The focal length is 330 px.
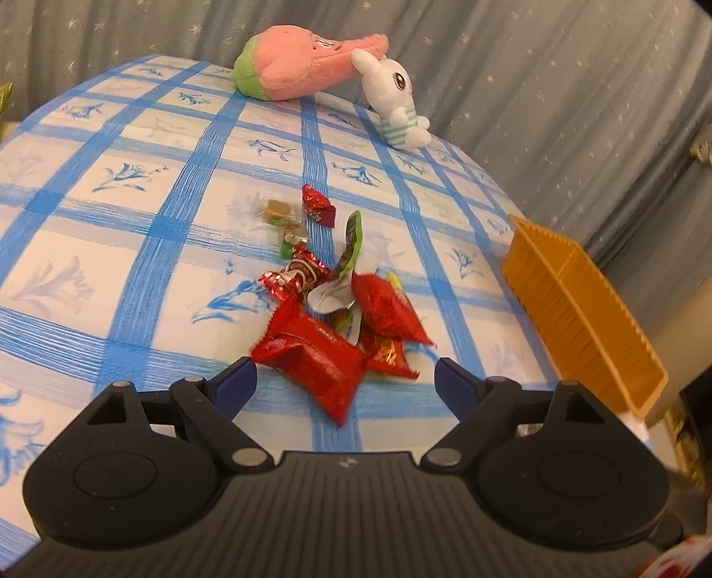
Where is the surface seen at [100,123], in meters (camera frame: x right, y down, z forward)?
(-0.264, -0.170, 0.254)

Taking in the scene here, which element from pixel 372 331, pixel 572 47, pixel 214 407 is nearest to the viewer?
pixel 214 407

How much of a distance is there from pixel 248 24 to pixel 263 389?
72.6 cm

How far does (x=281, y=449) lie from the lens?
14.6cm

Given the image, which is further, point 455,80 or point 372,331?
point 455,80

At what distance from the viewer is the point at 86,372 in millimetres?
123

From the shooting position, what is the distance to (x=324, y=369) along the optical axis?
16.0 centimetres

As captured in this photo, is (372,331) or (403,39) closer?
(372,331)

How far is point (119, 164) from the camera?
23.0 cm

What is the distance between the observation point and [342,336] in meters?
0.185

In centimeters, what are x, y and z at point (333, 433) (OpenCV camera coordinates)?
(-0.7, 8.0, 16.3)

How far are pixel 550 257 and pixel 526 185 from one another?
74.4 centimetres

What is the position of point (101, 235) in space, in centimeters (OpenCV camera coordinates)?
(-16.6, -3.1, 17.9)

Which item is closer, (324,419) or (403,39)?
(324,419)

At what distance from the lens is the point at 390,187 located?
39.1 cm

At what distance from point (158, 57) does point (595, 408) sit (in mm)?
782

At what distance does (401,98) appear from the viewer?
0.452 meters

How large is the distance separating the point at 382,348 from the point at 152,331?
13.1 cm

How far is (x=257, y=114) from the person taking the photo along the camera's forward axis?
1.337ft

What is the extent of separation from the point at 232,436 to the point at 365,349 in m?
0.129

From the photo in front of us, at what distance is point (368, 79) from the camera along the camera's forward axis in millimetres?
431

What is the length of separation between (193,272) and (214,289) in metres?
0.018

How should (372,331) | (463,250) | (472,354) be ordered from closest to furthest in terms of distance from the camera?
(372,331)
(472,354)
(463,250)
